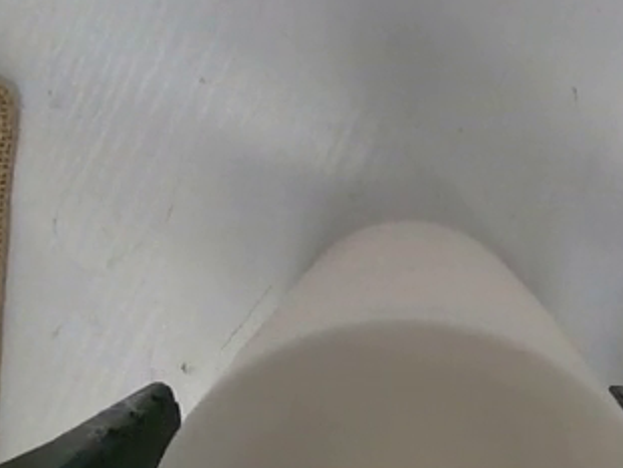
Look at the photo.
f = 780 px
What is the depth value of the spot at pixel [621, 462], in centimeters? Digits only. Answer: 8.5
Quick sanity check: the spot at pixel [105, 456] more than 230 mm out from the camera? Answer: no
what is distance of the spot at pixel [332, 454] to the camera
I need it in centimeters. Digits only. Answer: 8.4
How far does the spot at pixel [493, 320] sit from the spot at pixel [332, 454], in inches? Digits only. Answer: 1.0
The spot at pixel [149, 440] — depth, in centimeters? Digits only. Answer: 13.3
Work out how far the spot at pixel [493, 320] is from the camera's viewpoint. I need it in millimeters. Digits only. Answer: 91
